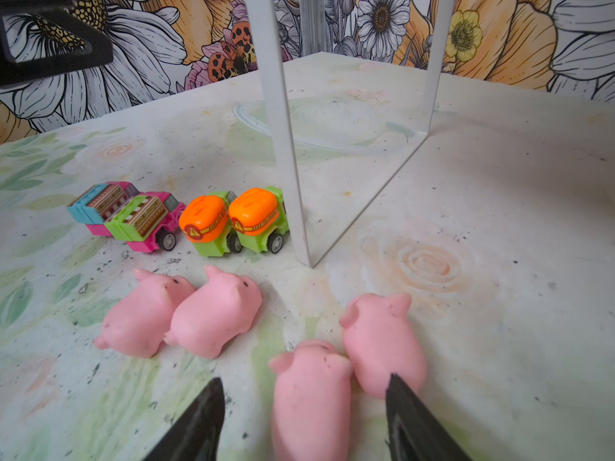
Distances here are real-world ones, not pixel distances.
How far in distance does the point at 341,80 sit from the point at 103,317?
17.60 inches

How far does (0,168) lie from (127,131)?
0.154m

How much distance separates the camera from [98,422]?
0.114 m

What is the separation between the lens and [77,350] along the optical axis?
141 millimetres

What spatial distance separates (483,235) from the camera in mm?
172

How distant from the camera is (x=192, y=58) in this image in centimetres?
53.6

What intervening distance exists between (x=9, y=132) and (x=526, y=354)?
0.712m

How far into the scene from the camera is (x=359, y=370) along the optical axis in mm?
105

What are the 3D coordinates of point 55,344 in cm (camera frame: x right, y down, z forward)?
(-14.6, 6.2, 14.5)

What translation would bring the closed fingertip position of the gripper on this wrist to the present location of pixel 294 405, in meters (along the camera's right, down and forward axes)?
(-0.003, 0.006, 0.001)

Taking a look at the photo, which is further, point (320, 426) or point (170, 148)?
point (170, 148)

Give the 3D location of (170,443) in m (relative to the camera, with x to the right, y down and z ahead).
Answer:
(-0.035, 0.050, 0.062)

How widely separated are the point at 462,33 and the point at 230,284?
0.490m

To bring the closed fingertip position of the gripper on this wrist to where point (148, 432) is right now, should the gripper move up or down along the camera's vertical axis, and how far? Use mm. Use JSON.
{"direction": "down", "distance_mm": 29}

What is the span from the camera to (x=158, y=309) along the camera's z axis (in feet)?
0.417

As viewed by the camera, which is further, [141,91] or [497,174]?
[141,91]

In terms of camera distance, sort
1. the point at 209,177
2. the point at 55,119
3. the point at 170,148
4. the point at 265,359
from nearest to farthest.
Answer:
the point at 265,359 → the point at 209,177 → the point at 170,148 → the point at 55,119

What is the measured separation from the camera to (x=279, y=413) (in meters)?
0.094

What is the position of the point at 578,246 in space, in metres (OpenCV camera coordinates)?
(0.164, 0.009, 0.158)

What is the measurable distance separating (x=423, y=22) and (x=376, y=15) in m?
0.107

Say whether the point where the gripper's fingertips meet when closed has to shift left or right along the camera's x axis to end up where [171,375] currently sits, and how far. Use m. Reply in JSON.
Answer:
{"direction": "left", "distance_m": 0.067}

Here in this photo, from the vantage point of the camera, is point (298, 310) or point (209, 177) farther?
point (209, 177)

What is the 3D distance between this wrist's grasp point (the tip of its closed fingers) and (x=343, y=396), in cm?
1.6

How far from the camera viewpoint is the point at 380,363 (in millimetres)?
100

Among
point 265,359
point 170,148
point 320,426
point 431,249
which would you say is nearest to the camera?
point 320,426

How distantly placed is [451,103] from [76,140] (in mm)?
517

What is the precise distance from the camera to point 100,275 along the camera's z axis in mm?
180
